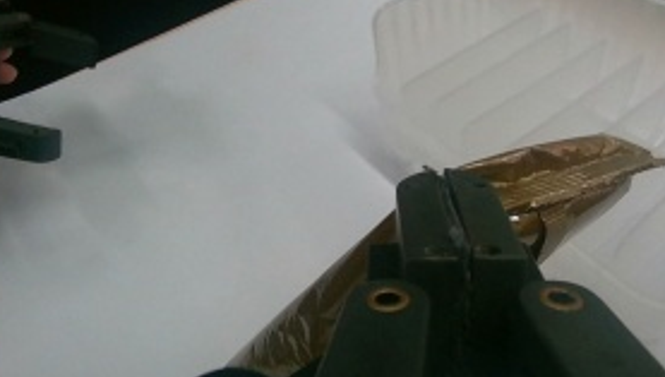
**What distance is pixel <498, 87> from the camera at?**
Its depth is about 31.5 centimeters.

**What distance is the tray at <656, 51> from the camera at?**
Its depth is about 28.6 centimeters.

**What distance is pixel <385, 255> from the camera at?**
Its depth is about 9.3 centimeters.

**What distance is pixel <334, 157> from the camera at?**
Its depth is about 37.1 centimeters.

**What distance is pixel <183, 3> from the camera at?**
Its depth is about 107.8 centimeters.

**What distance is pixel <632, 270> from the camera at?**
Its depth is about 27.2 centimeters.

